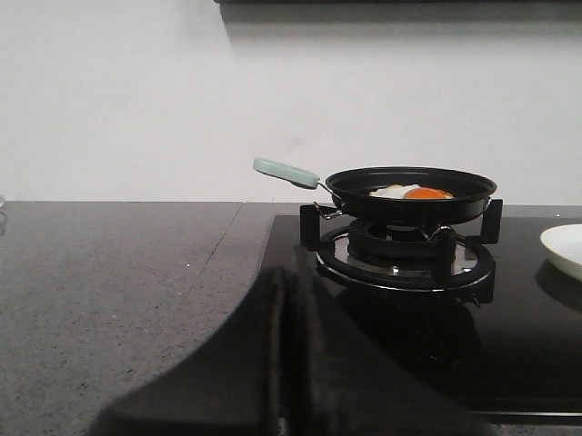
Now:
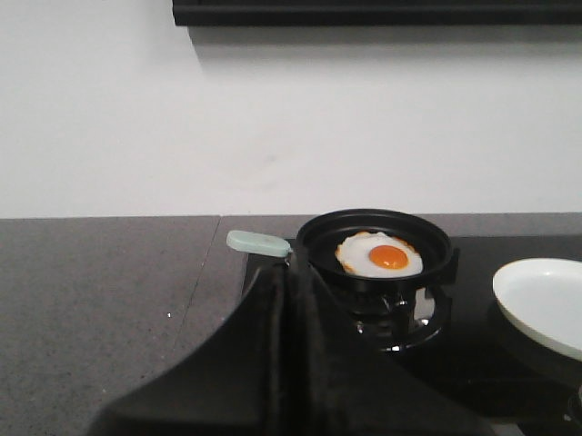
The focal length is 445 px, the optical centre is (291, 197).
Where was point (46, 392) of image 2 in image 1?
[49, 316]
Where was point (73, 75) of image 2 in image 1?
[106, 54]
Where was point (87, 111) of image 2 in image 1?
[117, 89]
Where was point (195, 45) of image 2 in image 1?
[225, 24]
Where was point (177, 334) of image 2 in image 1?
[195, 278]
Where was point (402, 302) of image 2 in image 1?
[443, 226]
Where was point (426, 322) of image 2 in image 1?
[468, 270]
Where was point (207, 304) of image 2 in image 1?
[228, 259]
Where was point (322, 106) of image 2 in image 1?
[350, 87]
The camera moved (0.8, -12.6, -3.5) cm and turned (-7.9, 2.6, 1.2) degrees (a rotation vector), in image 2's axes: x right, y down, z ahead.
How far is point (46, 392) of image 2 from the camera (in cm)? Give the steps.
In image 1: (49, 316)
Lens distortion: small
With the camera's turn undone = (49, 316) rotated by (7.9, -2.6, -1.2) degrees = (31, 260)
Shift in y = 260 - 392 = -132 px
Pixels from centre = 260 - 197 = 63 px
Depth = (focal length * move down - pixels from centre * move ahead) / shift = (445 * (-12.6) - 63 * (-3.5)) / (-132) = (-5607 - (-220.5)) / (-132) = -5386.5 / (-132) = 40.8 cm
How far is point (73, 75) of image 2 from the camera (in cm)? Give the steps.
In image 1: (106, 54)
Lens distortion: small
With the camera's turn undone = (106, 54) rotated by (7.9, -2.6, -1.2) degrees = (67, -17)
Shift in y = -17 - 75 = -92 px
Pixels from centre = -17 - 197 = -214 px
Depth = (focal length * move down - pixels from centre * move ahead) / shift = (445 * (-12.6) - (-214) * (-3.5)) / (-92) = (-5607 - 749) / (-92) = -6356 / (-92) = 69.1 cm
